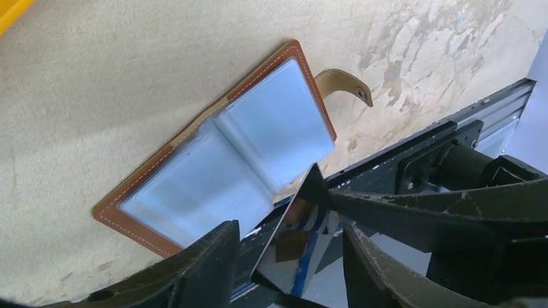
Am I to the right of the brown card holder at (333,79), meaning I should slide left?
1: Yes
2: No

2

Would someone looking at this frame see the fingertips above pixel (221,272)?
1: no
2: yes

2

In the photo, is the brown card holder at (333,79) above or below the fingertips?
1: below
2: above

2

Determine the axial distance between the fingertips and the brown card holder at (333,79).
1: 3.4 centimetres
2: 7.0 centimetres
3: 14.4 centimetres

3

